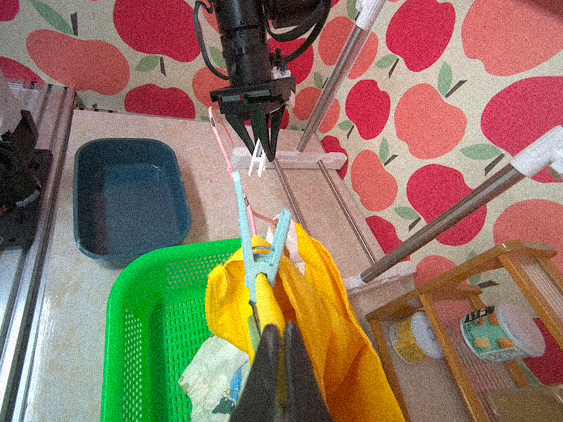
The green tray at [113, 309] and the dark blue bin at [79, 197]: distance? 20.3 centimetres.
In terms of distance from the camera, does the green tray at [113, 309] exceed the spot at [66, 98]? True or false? False.
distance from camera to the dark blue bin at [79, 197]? 37.7 centimetres.
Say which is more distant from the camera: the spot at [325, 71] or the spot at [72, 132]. The spot at [325, 71].
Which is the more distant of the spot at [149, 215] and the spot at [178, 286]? The spot at [149, 215].
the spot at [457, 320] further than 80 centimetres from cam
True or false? False.
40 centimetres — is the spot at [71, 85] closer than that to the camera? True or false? False.
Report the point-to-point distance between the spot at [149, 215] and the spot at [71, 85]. 40.6 centimetres.
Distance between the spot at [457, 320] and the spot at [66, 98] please 92.3 centimetres.
